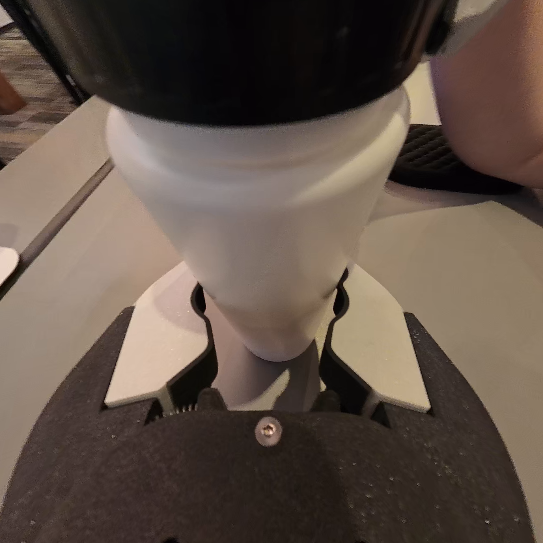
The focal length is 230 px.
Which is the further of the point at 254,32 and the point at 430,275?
the point at 430,275

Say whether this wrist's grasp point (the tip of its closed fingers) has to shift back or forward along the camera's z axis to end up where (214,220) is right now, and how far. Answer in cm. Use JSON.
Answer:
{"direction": "back", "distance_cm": 9.6}

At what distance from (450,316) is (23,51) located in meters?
4.959

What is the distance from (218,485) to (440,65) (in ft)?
1.156

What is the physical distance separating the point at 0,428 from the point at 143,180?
0.268 m

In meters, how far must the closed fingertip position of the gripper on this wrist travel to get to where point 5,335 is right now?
0.271

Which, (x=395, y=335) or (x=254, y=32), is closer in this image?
(x=254, y=32)

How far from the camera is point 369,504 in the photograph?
0.132 feet

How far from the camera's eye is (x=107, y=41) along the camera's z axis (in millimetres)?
30

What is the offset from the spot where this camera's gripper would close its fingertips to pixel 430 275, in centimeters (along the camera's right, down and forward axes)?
(16.4, 1.2, 9.0)

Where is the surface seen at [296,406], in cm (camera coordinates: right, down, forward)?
(2.0, 10.6, 17.9)

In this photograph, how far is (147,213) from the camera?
0.967 feet

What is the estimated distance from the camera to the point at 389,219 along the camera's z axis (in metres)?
0.275

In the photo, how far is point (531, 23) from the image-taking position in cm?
18.2

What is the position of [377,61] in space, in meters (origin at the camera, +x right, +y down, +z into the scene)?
(0.016, -0.031, 0.034)

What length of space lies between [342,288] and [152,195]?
0.263 ft

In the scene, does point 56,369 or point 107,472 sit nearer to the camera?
point 107,472

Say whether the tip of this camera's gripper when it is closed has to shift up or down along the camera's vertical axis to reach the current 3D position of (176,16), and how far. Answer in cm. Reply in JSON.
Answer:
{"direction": "up", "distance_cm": 2.2}

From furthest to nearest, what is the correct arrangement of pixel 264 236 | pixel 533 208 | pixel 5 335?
pixel 533 208 > pixel 5 335 > pixel 264 236

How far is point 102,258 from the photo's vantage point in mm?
260

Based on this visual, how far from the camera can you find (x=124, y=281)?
24.3 centimetres

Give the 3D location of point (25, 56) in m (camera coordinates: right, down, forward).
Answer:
(-2.906, -2.541, 2.692)

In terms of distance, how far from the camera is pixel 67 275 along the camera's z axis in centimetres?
25.0

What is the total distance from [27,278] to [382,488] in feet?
1.170

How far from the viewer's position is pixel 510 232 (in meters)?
0.258

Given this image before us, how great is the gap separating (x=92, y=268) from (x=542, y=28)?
1.520ft

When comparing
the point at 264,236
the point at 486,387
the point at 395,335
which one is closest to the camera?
the point at 264,236
